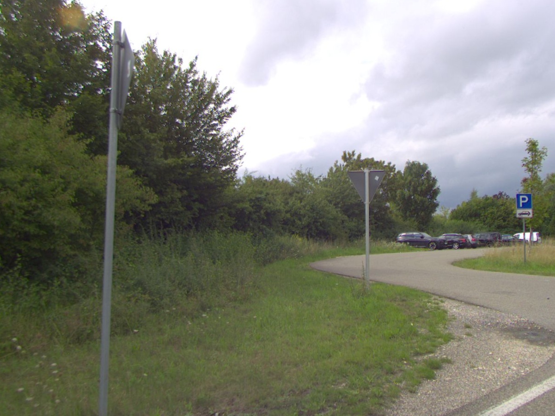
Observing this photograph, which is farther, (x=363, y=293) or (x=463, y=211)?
(x=463, y=211)

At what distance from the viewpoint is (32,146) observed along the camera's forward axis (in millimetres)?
7231

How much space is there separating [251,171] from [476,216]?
5729cm

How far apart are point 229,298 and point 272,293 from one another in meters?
1.47

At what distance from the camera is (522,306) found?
323 inches

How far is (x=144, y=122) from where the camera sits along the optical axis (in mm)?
14977

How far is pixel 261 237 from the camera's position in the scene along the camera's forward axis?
23.6m

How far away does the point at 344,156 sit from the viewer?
49599 millimetres

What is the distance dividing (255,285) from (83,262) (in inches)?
177

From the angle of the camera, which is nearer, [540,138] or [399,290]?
[399,290]

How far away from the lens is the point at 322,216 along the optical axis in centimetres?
3225

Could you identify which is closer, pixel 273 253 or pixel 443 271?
pixel 443 271

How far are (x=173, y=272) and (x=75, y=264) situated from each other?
6.01 ft

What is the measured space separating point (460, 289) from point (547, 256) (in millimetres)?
10370

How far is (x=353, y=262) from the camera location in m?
21.1

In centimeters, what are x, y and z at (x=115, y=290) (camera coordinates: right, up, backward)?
(-285, -140, -805)

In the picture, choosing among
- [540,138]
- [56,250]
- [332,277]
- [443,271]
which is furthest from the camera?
[540,138]

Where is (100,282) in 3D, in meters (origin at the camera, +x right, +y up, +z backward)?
(-3.05, -1.24, -7.92)

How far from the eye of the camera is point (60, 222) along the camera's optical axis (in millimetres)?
7946

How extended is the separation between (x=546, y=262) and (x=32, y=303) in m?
17.6

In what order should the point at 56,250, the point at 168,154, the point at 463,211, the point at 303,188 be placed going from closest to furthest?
1. the point at 56,250
2. the point at 168,154
3. the point at 303,188
4. the point at 463,211

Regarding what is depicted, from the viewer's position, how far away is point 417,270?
53.7 ft

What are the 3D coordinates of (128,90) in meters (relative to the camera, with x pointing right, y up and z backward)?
(-1.17, 0.89, -3.63)
